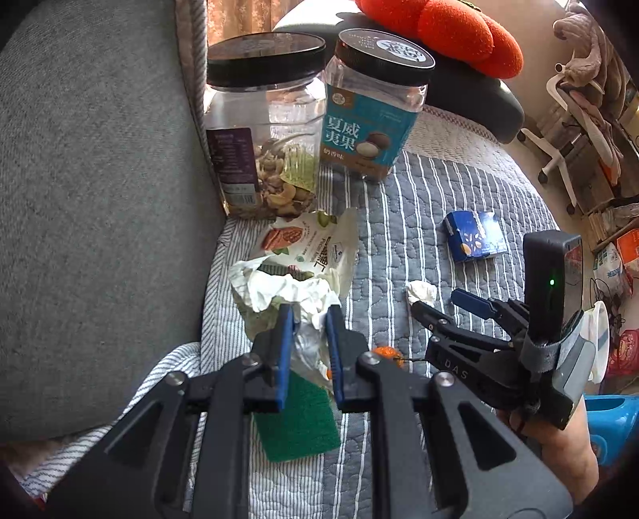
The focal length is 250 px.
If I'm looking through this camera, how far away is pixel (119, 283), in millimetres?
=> 83 millimetres
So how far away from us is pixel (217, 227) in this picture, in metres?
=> 0.217 metres
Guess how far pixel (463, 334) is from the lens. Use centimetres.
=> 15.0 centimetres
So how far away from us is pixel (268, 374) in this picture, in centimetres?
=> 7.2 centimetres
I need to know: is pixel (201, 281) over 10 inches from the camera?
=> Nope
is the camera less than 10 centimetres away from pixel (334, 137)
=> Nope
